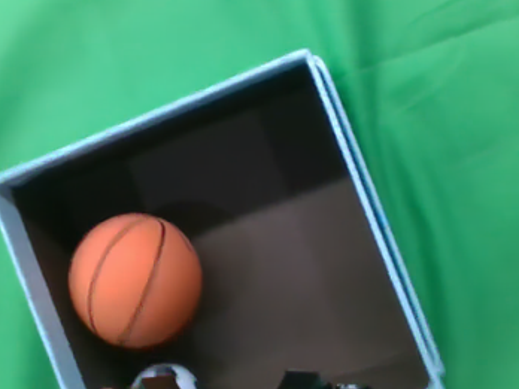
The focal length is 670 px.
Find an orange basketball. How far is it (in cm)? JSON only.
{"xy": [136, 266], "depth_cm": 28.9}
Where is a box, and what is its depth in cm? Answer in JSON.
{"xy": [234, 161], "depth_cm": 34.0}
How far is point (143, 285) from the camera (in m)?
0.29
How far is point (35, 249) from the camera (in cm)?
30.1
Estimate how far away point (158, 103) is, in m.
0.35
